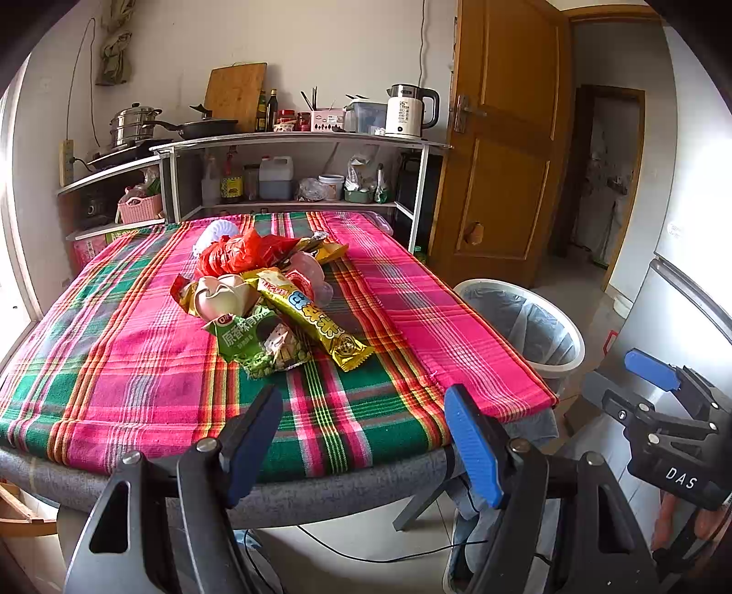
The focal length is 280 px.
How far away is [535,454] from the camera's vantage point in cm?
6.6

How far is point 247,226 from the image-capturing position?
51.0 cm

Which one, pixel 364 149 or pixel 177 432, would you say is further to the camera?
pixel 364 149

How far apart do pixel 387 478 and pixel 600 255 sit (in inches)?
151.72

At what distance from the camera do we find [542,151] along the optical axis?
1.07 meters

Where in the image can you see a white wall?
[320, 41]

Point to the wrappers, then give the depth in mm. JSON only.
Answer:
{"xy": [245, 335], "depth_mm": 212}

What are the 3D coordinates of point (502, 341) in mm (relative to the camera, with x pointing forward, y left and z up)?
(265, -146, -28)

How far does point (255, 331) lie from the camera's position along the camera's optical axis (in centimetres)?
21.0

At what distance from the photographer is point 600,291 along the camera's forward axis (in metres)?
1.83

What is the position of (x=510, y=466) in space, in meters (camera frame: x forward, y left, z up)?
(0.067, -0.045, -0.046)

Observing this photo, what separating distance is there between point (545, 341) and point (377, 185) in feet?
3.62

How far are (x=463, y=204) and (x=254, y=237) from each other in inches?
46.62

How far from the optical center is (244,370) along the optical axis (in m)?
0.20

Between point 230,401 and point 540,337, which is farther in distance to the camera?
point 540,337

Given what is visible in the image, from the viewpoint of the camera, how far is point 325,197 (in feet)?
4.12

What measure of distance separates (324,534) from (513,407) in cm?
54.1

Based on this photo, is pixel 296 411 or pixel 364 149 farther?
pixel 364 149

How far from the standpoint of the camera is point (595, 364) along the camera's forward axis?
3.346 feet
